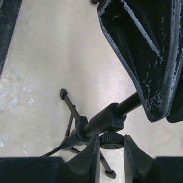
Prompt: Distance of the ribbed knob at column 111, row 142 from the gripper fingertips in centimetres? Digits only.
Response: 2.0

